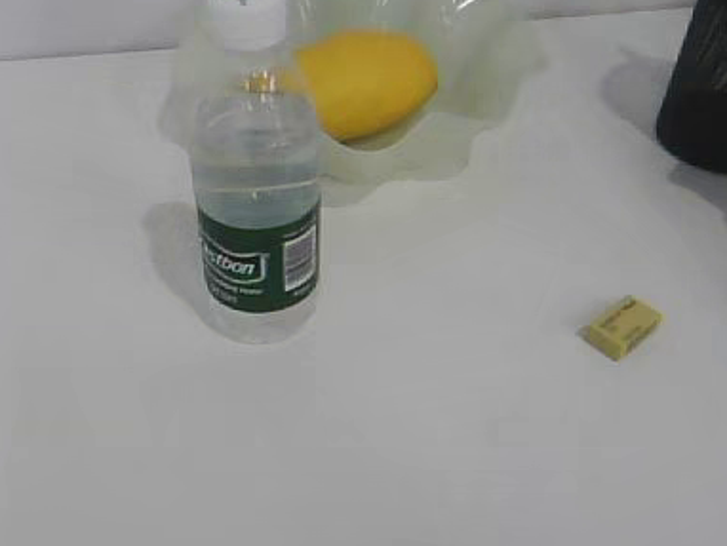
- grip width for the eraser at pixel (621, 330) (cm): 2.3
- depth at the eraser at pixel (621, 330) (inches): 17.8
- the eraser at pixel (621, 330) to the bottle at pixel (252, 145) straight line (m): 0.202
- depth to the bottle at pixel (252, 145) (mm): 392
